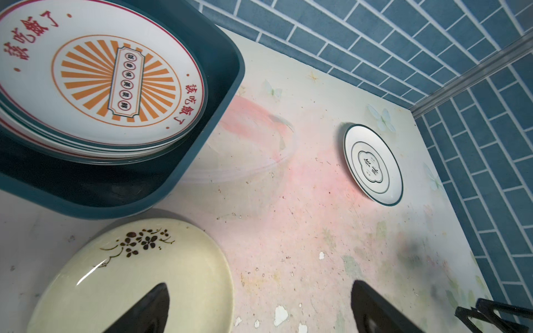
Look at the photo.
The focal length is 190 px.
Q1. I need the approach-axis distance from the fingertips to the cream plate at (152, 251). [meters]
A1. Along where the gripper points, the separation between its tips and the cream plate at (152, 251) is 0.081 m.

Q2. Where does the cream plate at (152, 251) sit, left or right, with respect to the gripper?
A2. To center on the cream plate at (152, 251), the arm must translate left.

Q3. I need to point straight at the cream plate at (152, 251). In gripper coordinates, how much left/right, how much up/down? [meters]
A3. To line the gripper up with the cream plate at (152, 251) in its own frame, it should move 0.107 m to the left and 0.057 m down.

